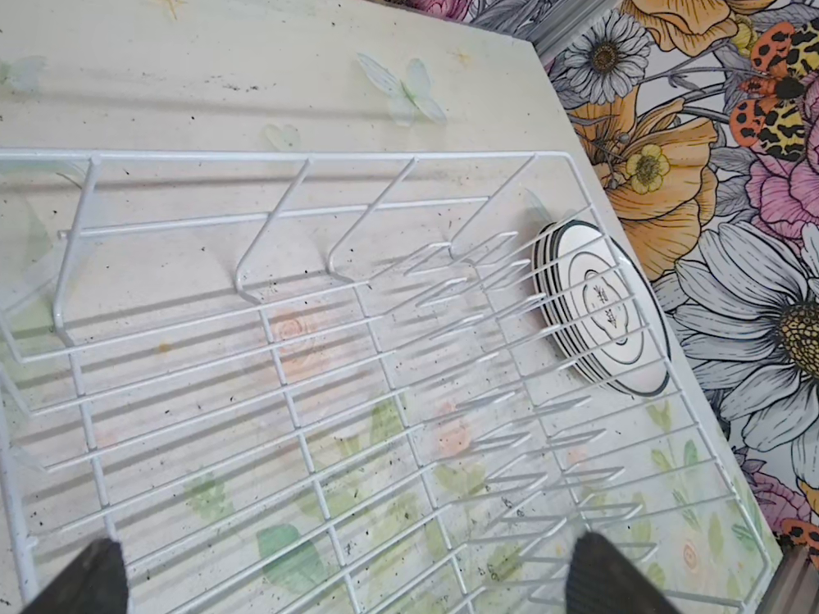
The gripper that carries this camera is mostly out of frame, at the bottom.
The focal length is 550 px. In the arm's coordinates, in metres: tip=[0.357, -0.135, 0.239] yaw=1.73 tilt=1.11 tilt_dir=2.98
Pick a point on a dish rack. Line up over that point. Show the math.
Dish rack: at (285, 392)
Going straight down, the gripper lands at: (78, 607)
Offset right in the image: about 0.093 m
Offset up in the image: about 0.109 m
Image right, in the arm's axes = (cos(yaw), sin(yaw)) = (cos(1.73), sin(1.73)) = (-0.159, 0.987)
Image up, in the arm's axes = (-sin(yaw), cos(yaw)) = (-0.987, -0.159)
Move = offset right * image right + offset up * image up = 0.093 * (-0.159, 0.987) + 0.109 * (-0.987, -0.159) = (-0.122, 0.074) m
Target = tip + move = (0.357, -0.135) + (-0.122, 0.074) = (0.235, -0.061) m
Length of the move = sqrt((-0.122)^2 + 0.074^2) = 0.143 m
Lined up before moving (within 0.02 m)? 0.143 >= 0.02, so no
